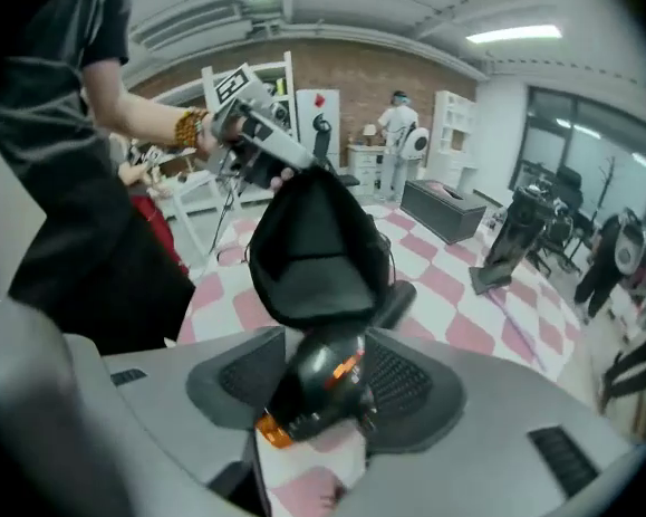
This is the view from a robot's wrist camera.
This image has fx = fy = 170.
Report the depth value at the spot at (375,333). Give it in centimeters. Round it. Just the number. 10
What depth would a depth sensor at the camera report for the spot at (267,113) (centimeters)? Round it. Just the number. 18
Depth ordering question: the spot at (378,107) in front of the spot at (447,246) relative to the camera? Reply YES or NO. NO
Tell me the distance between the spot at (403,288) and the spot at (375,333). Give it in centimeters. Round it. Just the number. 14
